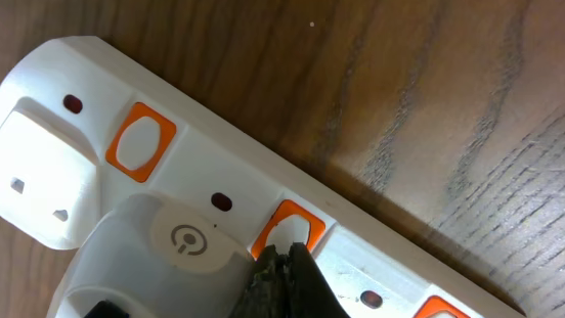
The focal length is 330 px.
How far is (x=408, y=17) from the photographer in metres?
0.10

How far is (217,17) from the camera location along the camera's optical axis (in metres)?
0.11

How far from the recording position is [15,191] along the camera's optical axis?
4.50 inches

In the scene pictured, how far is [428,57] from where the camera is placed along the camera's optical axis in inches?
4.00

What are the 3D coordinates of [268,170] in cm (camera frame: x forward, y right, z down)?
(10.6, -0.4, 0.3)

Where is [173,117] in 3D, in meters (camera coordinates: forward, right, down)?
(0.102, -0.034, -0.013)

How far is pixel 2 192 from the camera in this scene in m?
0.12

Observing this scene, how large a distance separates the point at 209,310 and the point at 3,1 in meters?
0.14

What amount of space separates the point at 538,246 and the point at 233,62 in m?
0.12

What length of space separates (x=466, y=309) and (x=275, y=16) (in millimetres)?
111

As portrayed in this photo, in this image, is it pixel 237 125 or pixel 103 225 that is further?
pixel 237 125

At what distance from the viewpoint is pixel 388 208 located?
4.74 inches

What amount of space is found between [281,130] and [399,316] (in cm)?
7.2

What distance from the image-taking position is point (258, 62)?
0.366ft

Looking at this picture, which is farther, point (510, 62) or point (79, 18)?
point (79, 18)

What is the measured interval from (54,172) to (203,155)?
0.05m

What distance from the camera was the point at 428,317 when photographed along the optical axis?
0.11 meters

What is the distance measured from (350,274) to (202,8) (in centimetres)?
10.0

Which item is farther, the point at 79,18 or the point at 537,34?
the point at 79,18

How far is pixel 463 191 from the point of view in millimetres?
114

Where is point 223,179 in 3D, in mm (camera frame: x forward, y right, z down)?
(104, -18, 6)
